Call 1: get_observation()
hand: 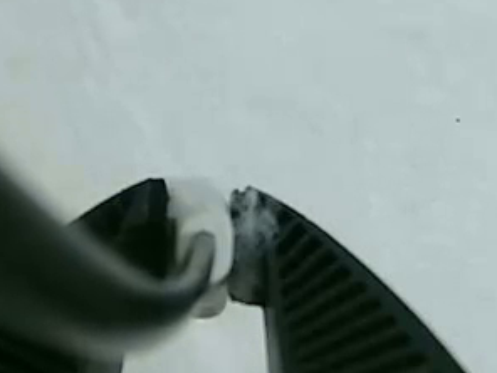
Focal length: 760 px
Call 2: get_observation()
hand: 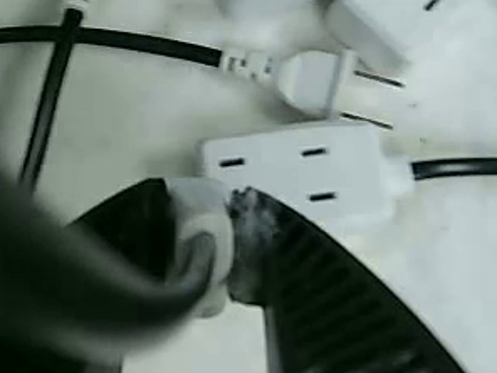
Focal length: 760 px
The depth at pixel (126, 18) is 23.3 cm.
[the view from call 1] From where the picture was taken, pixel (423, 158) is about 22.6 cm away.
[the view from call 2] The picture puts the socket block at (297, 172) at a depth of 22.1 cm.
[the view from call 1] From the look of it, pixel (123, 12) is 21.6 cm from the camera.
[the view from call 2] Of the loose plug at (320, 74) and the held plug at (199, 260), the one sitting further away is the loose plug.
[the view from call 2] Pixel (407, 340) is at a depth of 9.9 cm.
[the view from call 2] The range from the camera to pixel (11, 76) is 22.4 cm.
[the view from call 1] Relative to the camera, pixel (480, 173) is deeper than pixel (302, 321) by 12.6 cm.
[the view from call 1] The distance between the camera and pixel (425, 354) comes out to 9.6 cm.
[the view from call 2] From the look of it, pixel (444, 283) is 22.5 cm from the camera.
